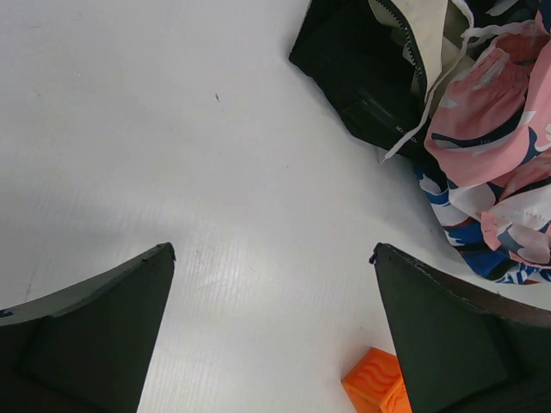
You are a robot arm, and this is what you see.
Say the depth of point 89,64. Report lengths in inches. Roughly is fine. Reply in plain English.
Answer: The z-distance from the camera to point 89,64 is 10 in.
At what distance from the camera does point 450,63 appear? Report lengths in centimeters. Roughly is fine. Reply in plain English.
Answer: From the viewpoint of this photo, point 450,63 is 30 cm away.
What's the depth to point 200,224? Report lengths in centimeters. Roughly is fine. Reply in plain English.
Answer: In camera coordinates, point 200,224 has a depth of 28 cm.
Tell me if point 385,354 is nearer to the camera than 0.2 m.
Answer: No
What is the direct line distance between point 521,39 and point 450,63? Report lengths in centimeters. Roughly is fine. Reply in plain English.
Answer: The Euclidean distance from point 521,39 to point 450,63 measures 5 cm.
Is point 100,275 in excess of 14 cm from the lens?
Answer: No
